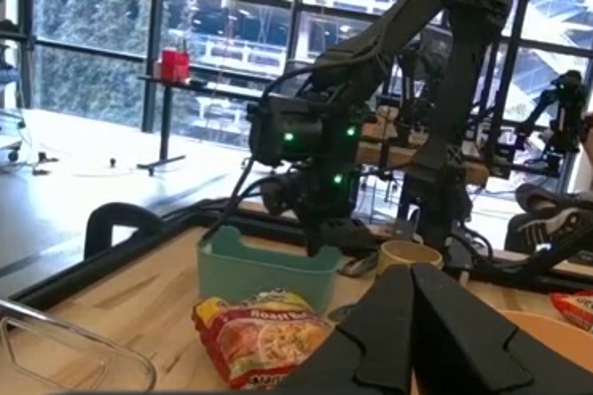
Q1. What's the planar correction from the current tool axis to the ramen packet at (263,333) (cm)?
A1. 9.6 cm to the left, then 19.2 cm down

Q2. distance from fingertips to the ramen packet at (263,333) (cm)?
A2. 33.9 cm

